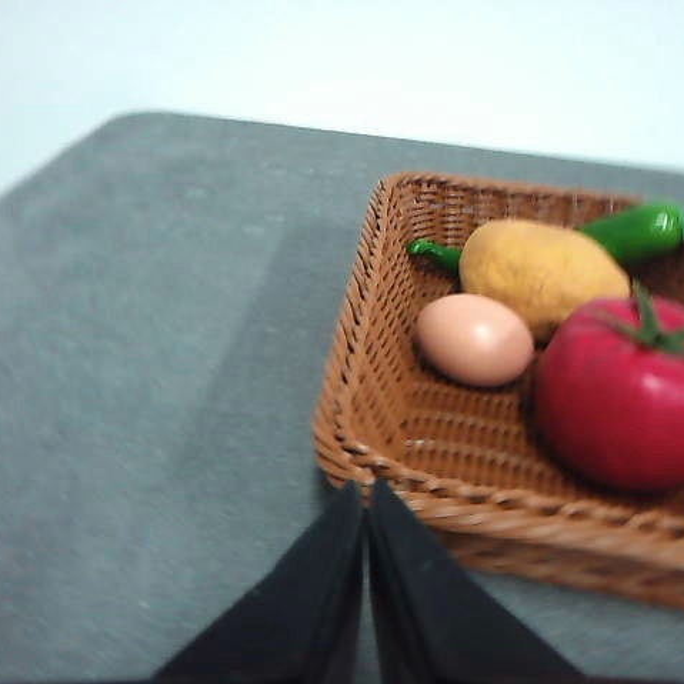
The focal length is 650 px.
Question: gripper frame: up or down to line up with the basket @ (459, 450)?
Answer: down

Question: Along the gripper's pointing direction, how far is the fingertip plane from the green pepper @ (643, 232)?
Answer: around 0.273m

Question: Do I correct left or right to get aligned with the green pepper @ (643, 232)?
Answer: right

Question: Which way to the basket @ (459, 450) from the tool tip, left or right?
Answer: right

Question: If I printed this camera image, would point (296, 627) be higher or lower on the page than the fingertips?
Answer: lower

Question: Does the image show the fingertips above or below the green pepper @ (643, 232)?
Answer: below

